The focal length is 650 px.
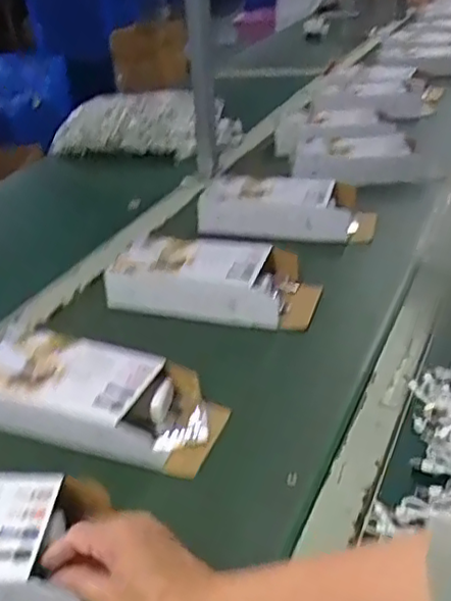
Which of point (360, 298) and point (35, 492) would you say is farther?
point (360, 298)

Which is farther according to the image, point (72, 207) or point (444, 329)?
point (72, 207)

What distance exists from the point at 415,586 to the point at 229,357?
0.473 metres

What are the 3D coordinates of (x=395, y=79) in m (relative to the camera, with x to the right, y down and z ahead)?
(0.372, -0.485, 1.482)

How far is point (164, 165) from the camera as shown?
1270 millimetres

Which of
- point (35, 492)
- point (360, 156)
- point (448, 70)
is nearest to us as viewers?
point (35, 492)

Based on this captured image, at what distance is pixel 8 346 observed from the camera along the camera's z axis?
0.660m

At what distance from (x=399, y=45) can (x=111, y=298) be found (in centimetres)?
131.9

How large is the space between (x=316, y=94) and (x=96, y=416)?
95.1cm

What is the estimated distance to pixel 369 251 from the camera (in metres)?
0.937

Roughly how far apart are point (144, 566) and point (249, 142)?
1062mm

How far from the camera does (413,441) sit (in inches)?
22.78

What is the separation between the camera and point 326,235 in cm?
95.4

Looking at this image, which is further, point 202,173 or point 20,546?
point 202,173

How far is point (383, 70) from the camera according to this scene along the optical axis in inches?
60.01

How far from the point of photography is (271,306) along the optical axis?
76.5 cm

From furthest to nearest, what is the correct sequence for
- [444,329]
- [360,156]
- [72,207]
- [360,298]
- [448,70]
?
[448,70] → [72,207] → [360,156] → [360,298] → [444,329]

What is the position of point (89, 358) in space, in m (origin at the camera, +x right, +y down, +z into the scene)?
(-0.134, 0.057, 0.633)

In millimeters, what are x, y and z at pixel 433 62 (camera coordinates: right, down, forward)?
(485, -555, 1586)

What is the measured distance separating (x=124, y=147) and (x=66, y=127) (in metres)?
0.123

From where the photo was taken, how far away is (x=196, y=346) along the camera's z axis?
0.783m

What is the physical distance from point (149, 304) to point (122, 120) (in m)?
0.628

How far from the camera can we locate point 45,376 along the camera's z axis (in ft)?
2.000
